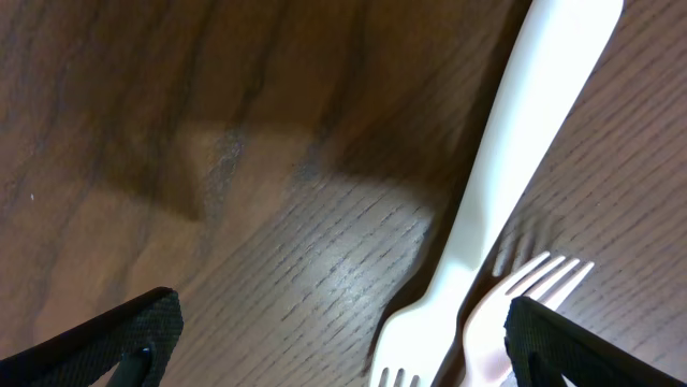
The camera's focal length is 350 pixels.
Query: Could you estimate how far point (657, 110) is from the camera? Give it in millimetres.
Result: The depth is 100mm.
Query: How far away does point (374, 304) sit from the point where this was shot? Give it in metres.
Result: Approximately 0.127m.
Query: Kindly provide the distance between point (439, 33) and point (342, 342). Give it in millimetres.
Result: 111mm
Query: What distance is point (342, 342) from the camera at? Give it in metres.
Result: Roughly 0.133m.
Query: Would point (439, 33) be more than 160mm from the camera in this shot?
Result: No.
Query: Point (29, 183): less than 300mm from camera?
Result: Yes.
